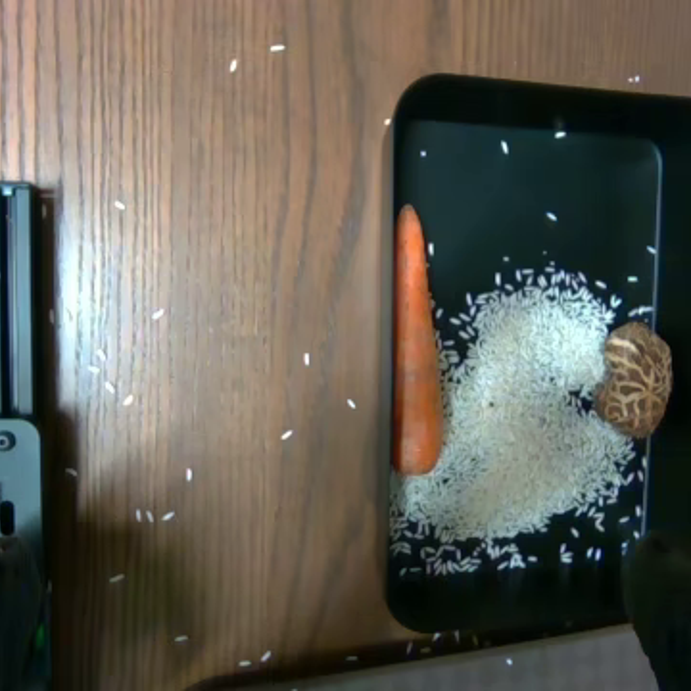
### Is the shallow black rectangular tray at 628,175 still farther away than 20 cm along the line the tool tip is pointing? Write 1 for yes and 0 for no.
1

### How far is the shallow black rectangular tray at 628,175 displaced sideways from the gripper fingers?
16.7 cm to the right.

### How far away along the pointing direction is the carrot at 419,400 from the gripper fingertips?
About 19.6 cm along the axis.

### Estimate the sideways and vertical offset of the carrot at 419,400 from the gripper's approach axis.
Move 4.3 cm to the right and 8.8 cm down.

